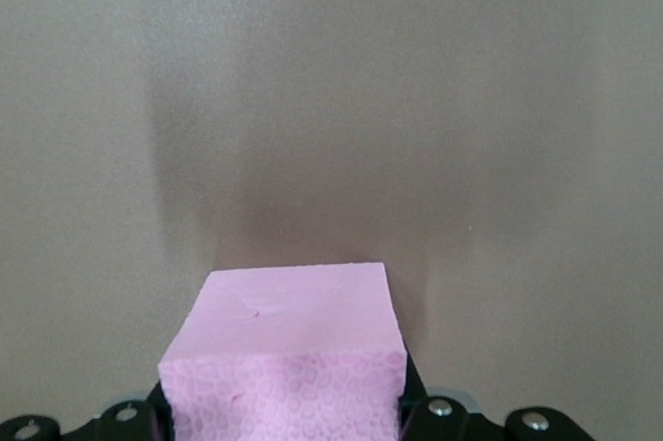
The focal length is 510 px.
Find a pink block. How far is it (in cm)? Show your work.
Pixel: (283, 366)
Edges: (160, 376), (404, 376)
Size in pixels = 404 − 160 = 244 px
Real size ≈ 5.7 cm
Depth = focal length × real size ÷ size in pixels = 510 × 5.7 ÷ 244 = 11.9 cm
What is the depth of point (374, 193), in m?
0.173
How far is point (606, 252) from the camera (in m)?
0.177
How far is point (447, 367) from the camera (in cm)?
18.4
